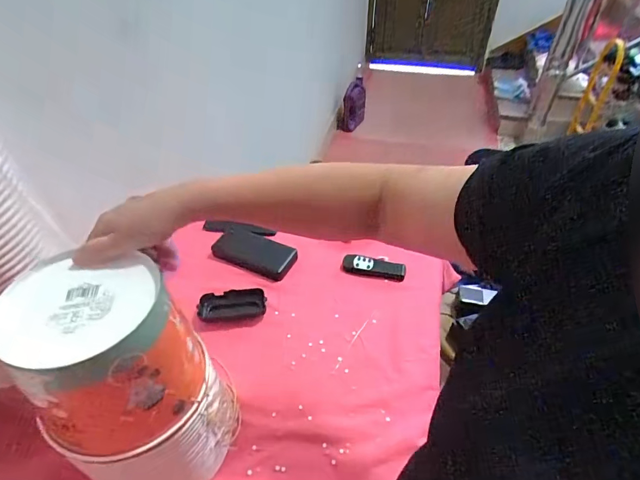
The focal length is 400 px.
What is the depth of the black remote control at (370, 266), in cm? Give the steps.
Edges: (342, 262), (405, 272)
Actual size parallel to the image plane ≈ 11.9 cm
Apparent size = √((405 - 342)² + (272 - 262)²) = 64 px
Depth = focal length × actual size / apparent size = 400 × 11.9 / 64 = 74.4 cm
